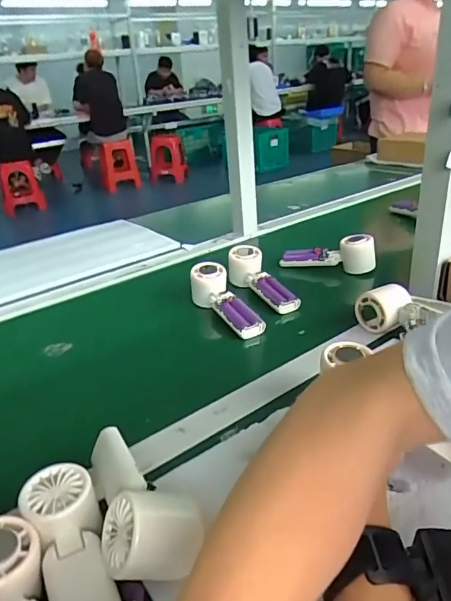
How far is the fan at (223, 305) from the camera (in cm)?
70.7
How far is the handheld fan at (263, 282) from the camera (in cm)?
76.4
